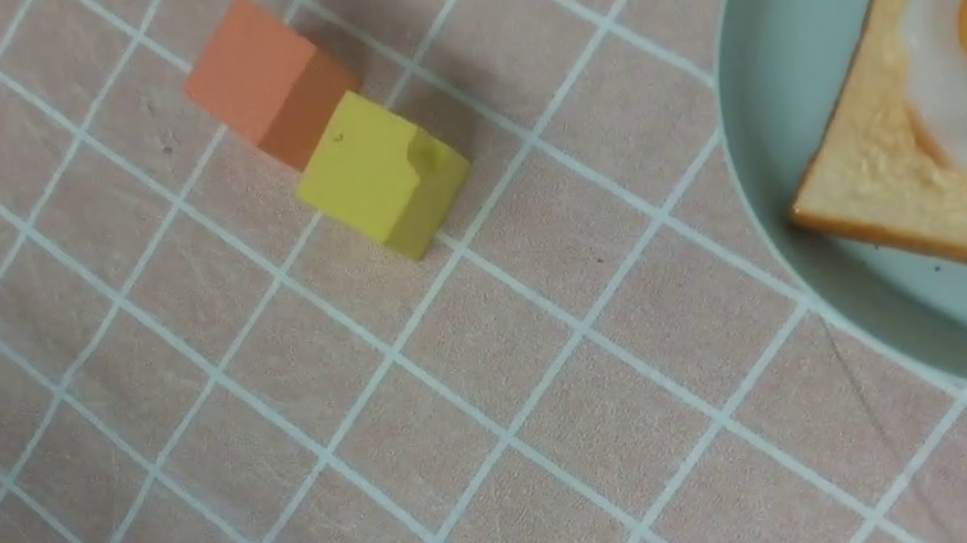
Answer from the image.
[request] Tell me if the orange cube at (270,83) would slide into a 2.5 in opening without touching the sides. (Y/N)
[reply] Y
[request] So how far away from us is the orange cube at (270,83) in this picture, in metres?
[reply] I'd say 0.360 m.
